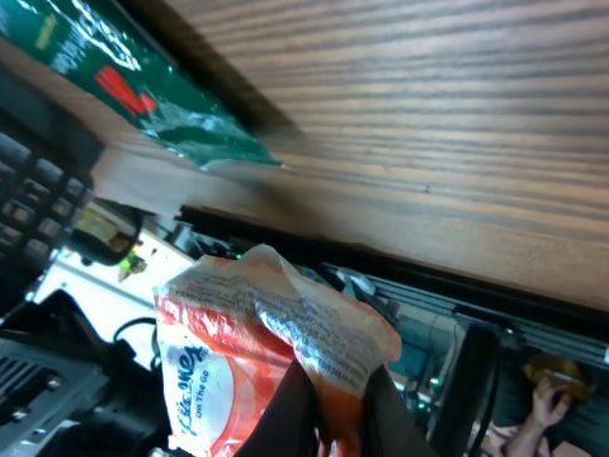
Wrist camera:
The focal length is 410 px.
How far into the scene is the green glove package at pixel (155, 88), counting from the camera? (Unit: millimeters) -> 213 mm
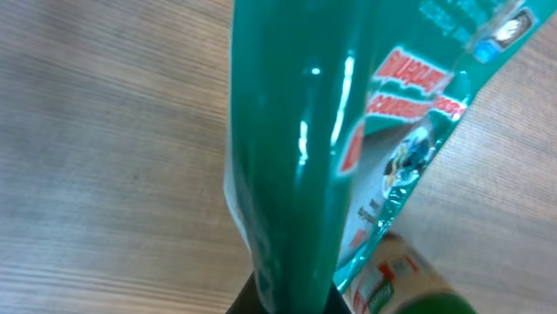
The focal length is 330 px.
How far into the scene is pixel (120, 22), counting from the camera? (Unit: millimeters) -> 166 mm
